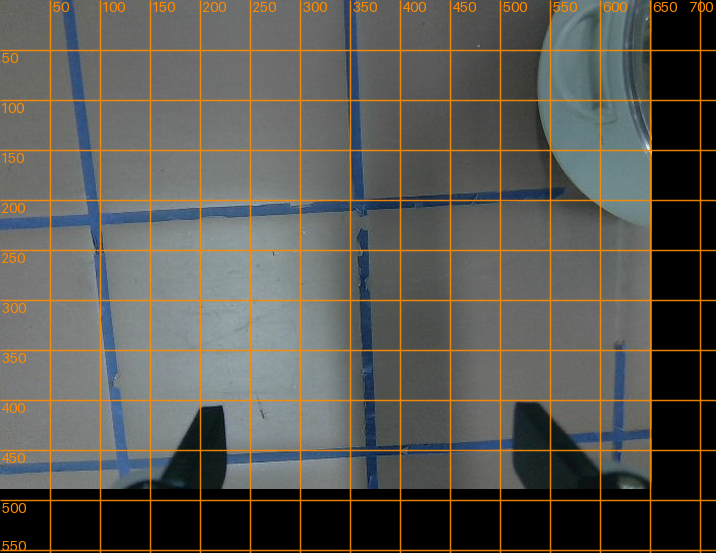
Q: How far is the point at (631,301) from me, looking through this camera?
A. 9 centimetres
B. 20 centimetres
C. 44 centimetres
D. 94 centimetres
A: C.
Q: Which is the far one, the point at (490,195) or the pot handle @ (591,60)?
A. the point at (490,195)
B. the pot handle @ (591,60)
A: A.
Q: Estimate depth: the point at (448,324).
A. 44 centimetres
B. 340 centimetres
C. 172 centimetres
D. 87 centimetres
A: A.
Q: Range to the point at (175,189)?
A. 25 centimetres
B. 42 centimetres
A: B.
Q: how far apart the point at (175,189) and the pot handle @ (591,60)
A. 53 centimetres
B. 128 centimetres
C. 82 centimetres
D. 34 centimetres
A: D.
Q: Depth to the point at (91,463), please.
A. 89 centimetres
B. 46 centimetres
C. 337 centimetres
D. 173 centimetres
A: B.
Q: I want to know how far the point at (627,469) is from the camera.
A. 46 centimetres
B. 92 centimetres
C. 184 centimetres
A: A.
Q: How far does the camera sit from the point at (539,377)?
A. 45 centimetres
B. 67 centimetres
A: A.
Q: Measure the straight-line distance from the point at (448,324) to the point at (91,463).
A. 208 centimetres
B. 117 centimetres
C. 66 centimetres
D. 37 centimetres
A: D.
